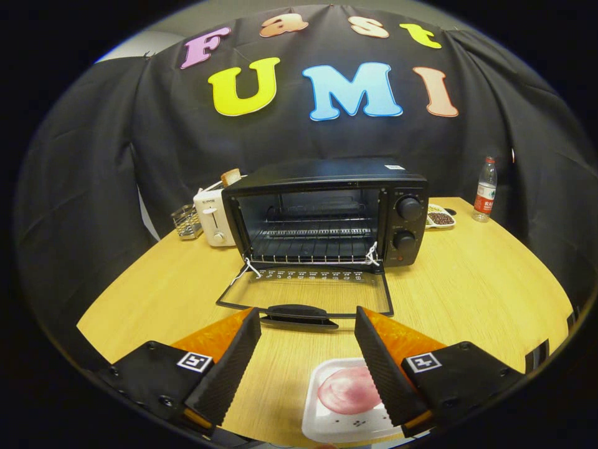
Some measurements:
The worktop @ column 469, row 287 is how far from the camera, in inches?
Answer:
9.7 in.
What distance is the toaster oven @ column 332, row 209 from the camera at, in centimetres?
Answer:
52.0 cm.
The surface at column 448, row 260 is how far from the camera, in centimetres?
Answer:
32.4 cm.
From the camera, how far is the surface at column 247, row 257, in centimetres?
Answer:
37.7 cm.
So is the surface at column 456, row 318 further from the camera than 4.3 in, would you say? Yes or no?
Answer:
Yes.
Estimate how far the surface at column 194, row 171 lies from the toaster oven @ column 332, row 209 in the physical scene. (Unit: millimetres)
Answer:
651 mm.
